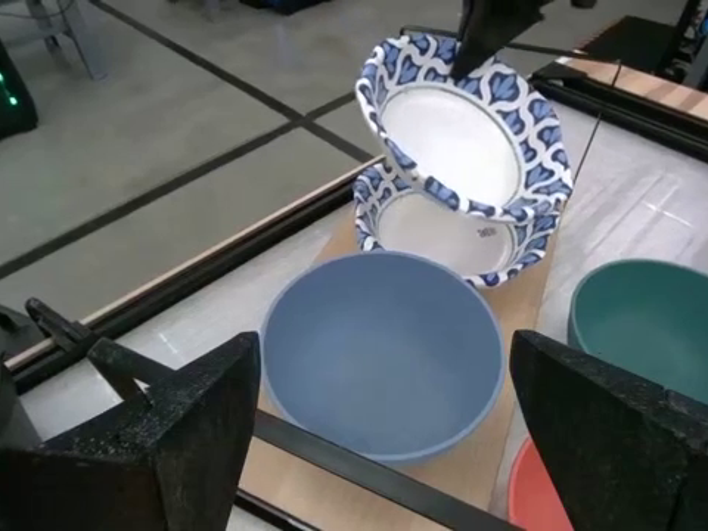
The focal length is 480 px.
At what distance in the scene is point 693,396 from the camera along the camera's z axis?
0.386 metres

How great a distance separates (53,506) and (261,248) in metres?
0.487

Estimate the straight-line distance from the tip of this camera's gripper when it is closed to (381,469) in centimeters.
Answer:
9.7

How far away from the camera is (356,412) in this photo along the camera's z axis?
1.083ft

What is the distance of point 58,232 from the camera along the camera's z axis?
6.557 ft

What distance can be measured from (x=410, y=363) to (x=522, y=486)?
0.106 m

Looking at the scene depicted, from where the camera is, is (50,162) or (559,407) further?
(50,162)

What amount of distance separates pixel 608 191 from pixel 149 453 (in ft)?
2.142

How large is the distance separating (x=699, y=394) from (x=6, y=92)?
3145 millimetres

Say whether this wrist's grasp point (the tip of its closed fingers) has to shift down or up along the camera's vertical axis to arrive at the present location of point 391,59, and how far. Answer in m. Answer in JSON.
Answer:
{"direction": "up", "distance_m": 0.183}

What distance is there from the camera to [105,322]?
0.446 m

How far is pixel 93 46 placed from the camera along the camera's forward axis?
118.40 inches

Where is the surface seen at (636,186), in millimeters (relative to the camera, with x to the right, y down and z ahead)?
(355, -99, 606)

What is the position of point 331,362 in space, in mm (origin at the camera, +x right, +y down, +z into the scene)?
(-17, 70, 348)

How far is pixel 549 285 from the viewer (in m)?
0.490

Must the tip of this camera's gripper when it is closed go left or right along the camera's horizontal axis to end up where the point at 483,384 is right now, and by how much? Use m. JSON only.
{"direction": "right", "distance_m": 0.071}

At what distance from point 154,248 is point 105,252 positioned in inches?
7.68

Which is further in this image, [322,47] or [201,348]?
[322,47]

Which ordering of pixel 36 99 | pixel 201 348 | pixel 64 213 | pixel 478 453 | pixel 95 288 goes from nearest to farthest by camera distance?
pixel 478 453 → pixel 201 348 → pixel 95 288 → pixel 64 213 → pixel 36 99

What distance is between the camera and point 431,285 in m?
0.361

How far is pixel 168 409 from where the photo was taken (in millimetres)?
68

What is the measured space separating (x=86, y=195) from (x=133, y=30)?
201.6 cm

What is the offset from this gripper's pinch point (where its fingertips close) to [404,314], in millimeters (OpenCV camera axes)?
(31, 17, 257)

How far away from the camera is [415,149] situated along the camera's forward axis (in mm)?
385

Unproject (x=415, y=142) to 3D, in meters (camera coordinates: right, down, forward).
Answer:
(0.049, -0.100, 0.390)

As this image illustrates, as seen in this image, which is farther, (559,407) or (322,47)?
(322,47)

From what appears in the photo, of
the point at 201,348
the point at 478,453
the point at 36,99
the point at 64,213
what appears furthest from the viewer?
the point at 36,99
